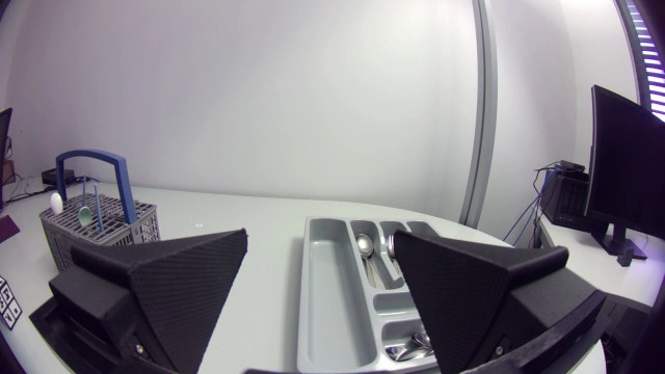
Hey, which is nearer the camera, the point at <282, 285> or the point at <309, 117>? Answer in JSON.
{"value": "point at <282, 285>"}

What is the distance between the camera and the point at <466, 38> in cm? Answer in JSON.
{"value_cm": 73.8}

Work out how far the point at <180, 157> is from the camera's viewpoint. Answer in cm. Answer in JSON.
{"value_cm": 74.5}

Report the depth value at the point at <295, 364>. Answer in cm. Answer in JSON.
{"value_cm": 20.2}

